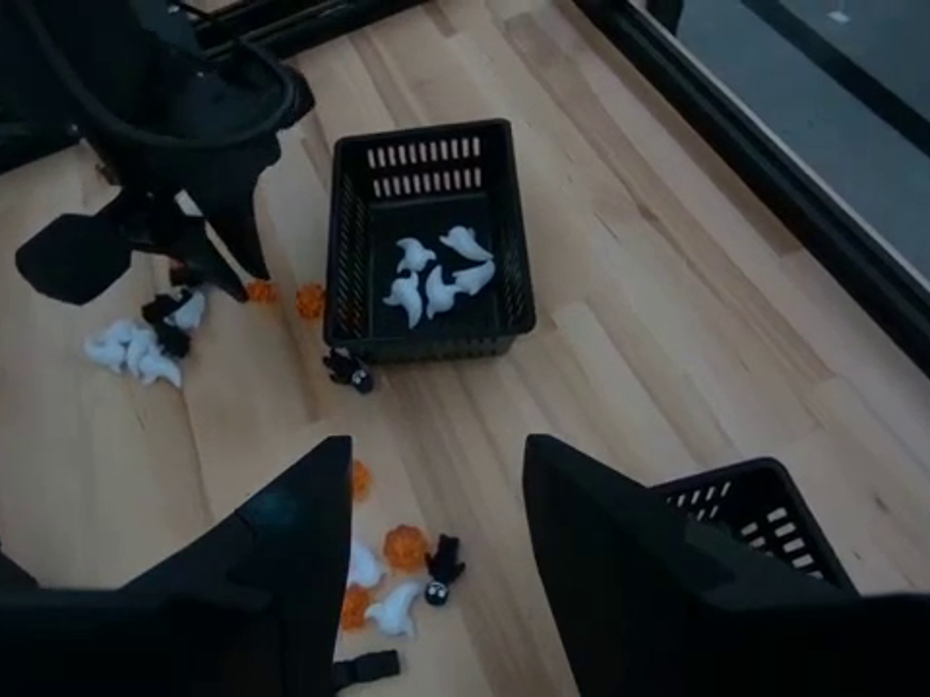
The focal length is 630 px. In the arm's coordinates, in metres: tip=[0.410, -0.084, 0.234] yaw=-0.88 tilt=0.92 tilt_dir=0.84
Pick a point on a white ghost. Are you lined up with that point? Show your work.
White ghost: pixel (388, 612)
Spot straight below the gripper: (490, 633)
Error right in the picture ≈ -0.049 m
Error up in the picture ≈ 0.010 m
Picture right, in the arm's axes = (cos(yaw), sin(yaw)) = (cos(-0.88), sin(-0.88)) = (0.637, -0.771)
Picture up, in the arm's axes = (-sin(yaw), cos(yaw)) = (0.771, 0.637)
Move = error right × picture right + error up × picture up = -0.049 × (0.637, -0.771) + 0.010 × (0.771, 0.637) = (-0.024, 0.044) m
Target = tip + move = (0.410, -0.084) + (-0.024, 0.044) = (0.386, -0.040) m
Distance to move = √((-0.024)² + 0.044²) = 0.050 m
Lined up (within 0.02 m)? 0.050 ≥ 0.02, so no
